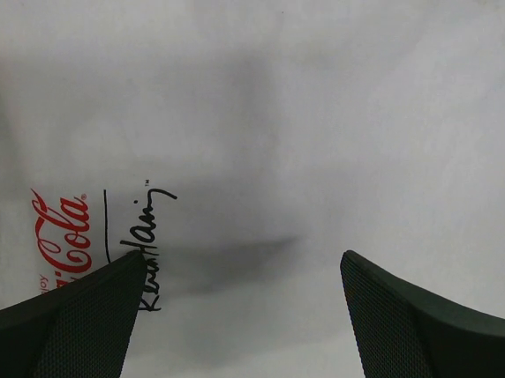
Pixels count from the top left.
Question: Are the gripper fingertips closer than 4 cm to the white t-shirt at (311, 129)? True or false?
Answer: False.

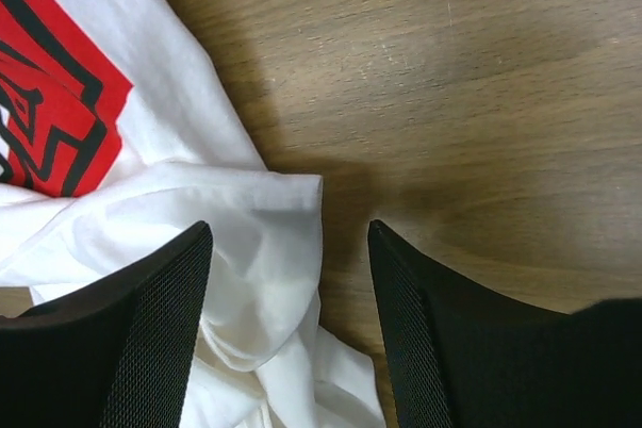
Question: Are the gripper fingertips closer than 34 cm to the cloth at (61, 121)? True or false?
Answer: True.

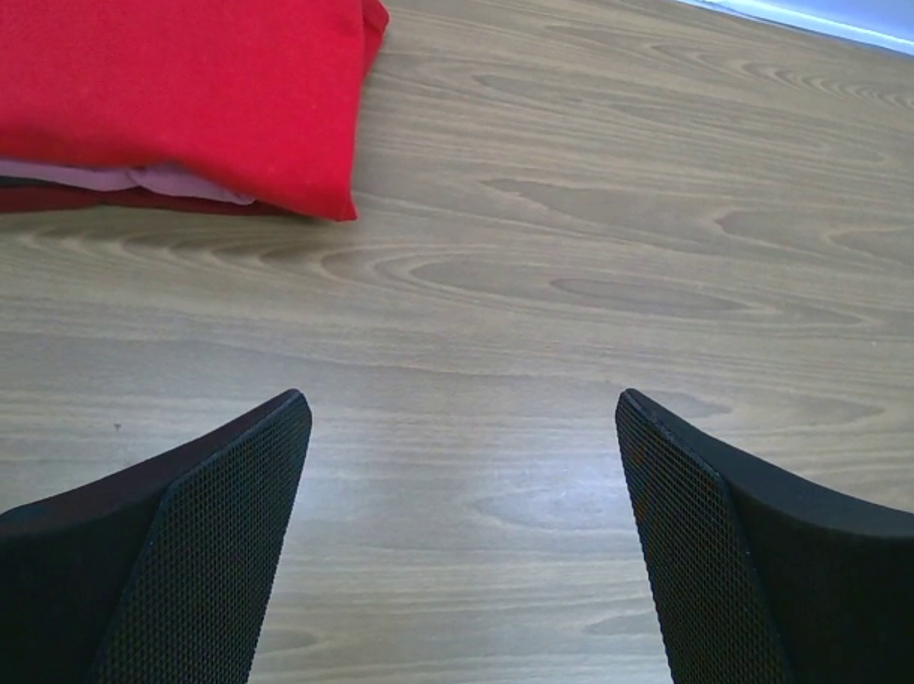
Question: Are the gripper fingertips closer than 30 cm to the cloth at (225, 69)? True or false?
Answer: True.

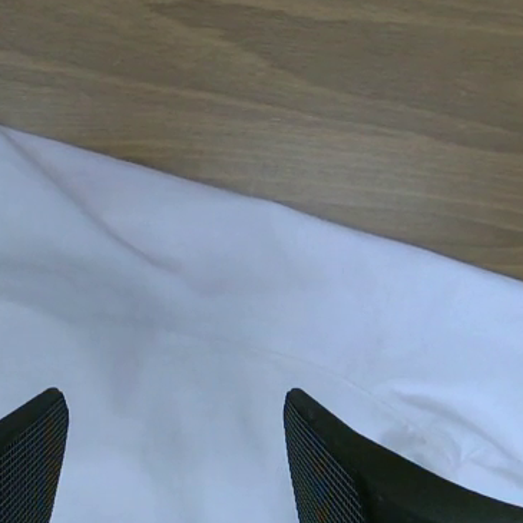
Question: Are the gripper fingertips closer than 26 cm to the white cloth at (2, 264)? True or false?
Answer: True.

